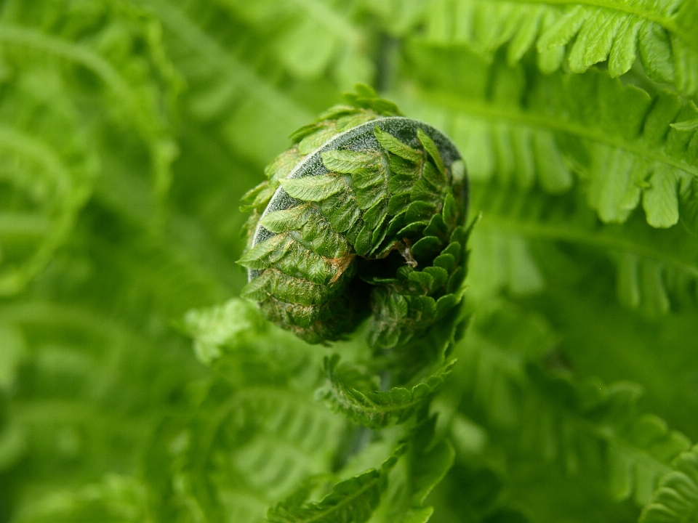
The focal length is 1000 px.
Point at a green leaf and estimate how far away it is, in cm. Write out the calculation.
Position in the image: (379, 401)
Edge pixels: (323, 396), (437, 391)
Apparent span = sqrt((437 - 323)^2 + (396 - 391)^2) = 114 px
Actual span: about 1.8 cm
Distance from the camera = focal length * actual span / apparent span = 1000 * 1.8 / 114 = 15.8 cm
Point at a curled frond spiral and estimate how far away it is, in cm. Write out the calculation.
Position in the image: (358, 225)
Edge pixels: (313, 341), (402, 118)
Apparent span = sqrt((402 - 313)^2 + (341 - 118)^2) = 240 px
Actual span: about 3.9 cm
Distance from the camera = focal length * actual span / apparent span = 1000 * 3.9 / 240 = 16.2 cm
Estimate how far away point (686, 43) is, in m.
0.16
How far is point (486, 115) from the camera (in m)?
0.21
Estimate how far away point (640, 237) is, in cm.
19.1
